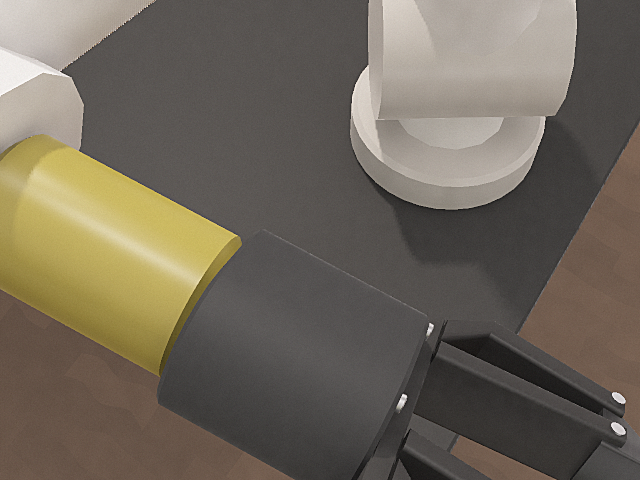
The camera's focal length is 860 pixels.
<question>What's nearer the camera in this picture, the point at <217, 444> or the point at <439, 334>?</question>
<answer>The point at <439, 334></answer>
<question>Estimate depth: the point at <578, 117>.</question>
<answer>64.1 centimeters</answer>
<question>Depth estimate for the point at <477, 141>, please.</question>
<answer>57.9 centimeters</answer>
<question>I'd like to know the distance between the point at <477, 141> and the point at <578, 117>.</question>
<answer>10.9 centimeters</answer>
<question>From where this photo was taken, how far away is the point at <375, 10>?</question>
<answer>53.7 centimeters</answer>
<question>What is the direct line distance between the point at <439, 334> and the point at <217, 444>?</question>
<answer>126.6 centimeters</answer>
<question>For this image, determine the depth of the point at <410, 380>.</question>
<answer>23.6 centimeters</answer>
